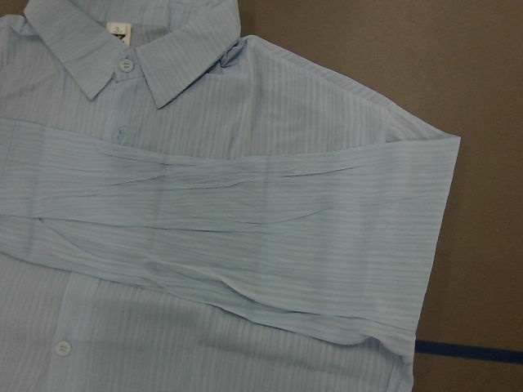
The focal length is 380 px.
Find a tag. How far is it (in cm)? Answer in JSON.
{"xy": [120, 30], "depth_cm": 36.5}
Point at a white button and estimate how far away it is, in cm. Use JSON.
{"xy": [62, 347], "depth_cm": 31.4}
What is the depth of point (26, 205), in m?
0.339
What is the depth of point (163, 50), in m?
0.358
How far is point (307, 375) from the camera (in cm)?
30.3
